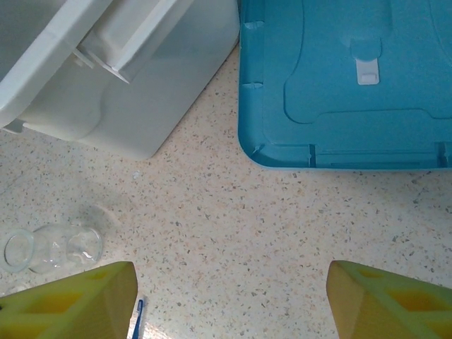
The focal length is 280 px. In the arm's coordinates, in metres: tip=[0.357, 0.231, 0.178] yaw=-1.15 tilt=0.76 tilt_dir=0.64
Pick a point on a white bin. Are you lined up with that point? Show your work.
White bin: pixel (104, 74)
Where the gripper would land, going straight down: (268, 260)
Gap right in the image ≈ -0.085 m
Gap up in the image ≈ 0.115 m
Image right, in the arm's axes = (cos(yaw), sin(yaw)) = (cos(-1.15), sin(-1.15)) = (0.408, -0.913)
Image up, in the arm's axes = (-sin(yaw), cos(yaw)) = (0.913, 0.408)
Move = gap right * image right + gap up * image up = -0.085 * (0.408, -0.913) + 0.115 * (0.913, 0.408) = (0.070, 0.125) m
Goal = tip + move = (0.357, 0.231) + (0.070, 0.125) = (0.427, 0.356) m
Distance to move = sqrt(0.070^2 + 0.125^2) = 0.143 m
Lined up (within 0.02 m)? 0.143 >= 0.02, so no
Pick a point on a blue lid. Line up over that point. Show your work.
Blue lid: pixel (346, 87)
Where the gripper would land, going straight down: (268, 260)
Gap right in the image ≈ 0.083 m
Gap up in the image ≈ 0.157 m
Image right, in the arm's axes = (cos(yaw), sin(yaw)) = (cos(-1.15), sin(-1.15)) = (0.408, -0.913)
Image up, in the arm's axes = (-sin(yaw), cos(yaw)) = (0.913, 0.408)
Move = gap right * image right + gap up * image up = 0.083 * (0.408, -0.913) + 0.157 * (0.913, 0.408) = (0.177, -0.012) m
Goal = tip + move = (0.357, 0.231) + (0.177, -0.012) = (0.534, 0.219) m
Distance to move = sqrt(0.177^2 + (-0.012)^2) = 0.177 m
Lined up already (within 0.02 m)? 0.177 >= 0.02, so no
